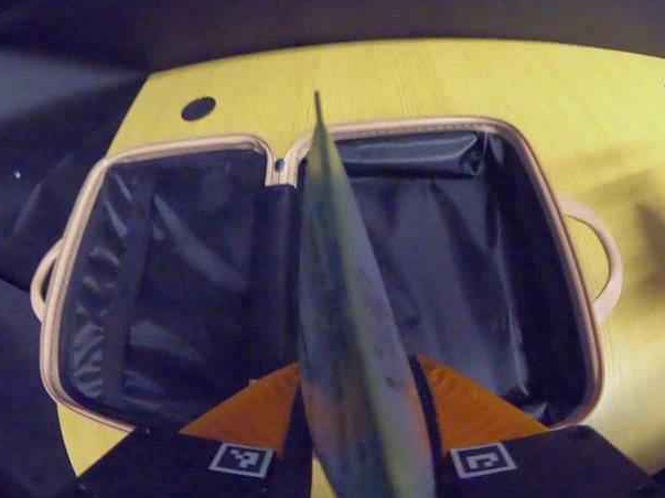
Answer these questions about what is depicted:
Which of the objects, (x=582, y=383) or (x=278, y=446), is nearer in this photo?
(x=278, y=446)

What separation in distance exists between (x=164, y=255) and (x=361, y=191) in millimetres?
198

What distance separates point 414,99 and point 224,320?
0.36 meters

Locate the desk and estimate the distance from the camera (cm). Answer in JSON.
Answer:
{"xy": [431, 76], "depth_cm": 41.1}

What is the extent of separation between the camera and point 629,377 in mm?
243

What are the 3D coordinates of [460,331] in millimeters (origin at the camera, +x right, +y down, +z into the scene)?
(101, 79, 267)

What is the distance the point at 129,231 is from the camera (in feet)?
1.03

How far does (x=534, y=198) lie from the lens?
25.9 centimetres

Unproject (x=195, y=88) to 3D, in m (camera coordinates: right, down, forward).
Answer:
(-0.203, -0.250, 0.429)

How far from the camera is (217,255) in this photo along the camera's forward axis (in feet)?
0.98

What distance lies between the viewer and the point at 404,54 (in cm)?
42.9

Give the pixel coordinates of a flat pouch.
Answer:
(350, 324)

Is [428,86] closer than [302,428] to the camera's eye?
No

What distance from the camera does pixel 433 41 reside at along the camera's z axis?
435mm

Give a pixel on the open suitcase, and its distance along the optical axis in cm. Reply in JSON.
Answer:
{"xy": [431, 237], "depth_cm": 30.2}

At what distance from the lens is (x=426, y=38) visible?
431 mm

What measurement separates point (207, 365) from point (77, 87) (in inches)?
20.72

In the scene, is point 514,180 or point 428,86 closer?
point 514,180

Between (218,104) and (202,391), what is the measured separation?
15.13 inches

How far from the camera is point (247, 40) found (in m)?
0.40
